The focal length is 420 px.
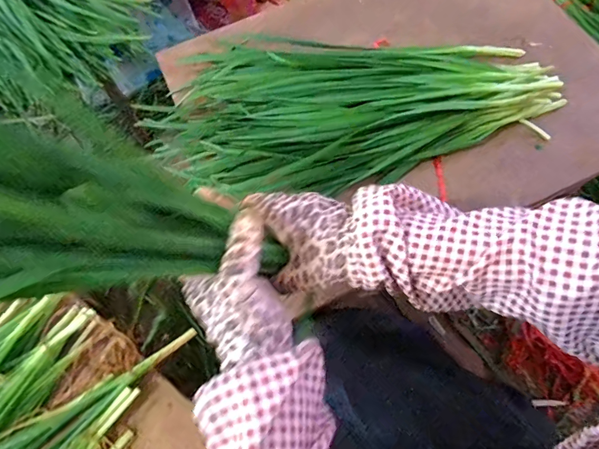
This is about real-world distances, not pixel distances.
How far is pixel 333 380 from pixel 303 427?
0.169 metres

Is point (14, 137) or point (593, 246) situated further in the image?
point (14, 137)

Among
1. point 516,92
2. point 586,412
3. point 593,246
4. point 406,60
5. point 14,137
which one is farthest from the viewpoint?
point 586,412

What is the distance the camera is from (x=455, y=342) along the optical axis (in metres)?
0.801

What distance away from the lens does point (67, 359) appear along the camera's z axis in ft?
1.657

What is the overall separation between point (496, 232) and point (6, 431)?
0.538m

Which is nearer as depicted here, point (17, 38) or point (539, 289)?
point (539, 289)

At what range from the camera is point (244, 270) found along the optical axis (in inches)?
11.35

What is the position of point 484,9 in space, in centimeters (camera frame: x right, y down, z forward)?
(29.7, -34.6, 65.4)

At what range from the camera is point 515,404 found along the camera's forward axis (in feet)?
2.457

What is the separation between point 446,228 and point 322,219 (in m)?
0.100

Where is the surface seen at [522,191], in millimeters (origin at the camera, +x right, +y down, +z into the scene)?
(281, -42, 511)

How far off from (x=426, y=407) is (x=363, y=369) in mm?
76

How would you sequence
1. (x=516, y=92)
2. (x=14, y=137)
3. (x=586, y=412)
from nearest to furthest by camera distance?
(x=516, y=92)
(x=14, y=137)
(x=586, y=412)

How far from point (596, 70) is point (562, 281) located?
15.94 inches

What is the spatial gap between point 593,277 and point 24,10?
822mm

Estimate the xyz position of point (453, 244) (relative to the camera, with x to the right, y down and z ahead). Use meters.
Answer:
(0.122, 0.016, 0.324)

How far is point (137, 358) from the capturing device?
514 mm

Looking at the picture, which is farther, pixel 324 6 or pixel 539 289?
pixel 324 6

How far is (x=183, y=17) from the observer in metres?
1.092

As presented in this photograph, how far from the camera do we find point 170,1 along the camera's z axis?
3.496ft

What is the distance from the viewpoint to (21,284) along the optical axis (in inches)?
8.72

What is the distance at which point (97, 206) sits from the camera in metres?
0.249
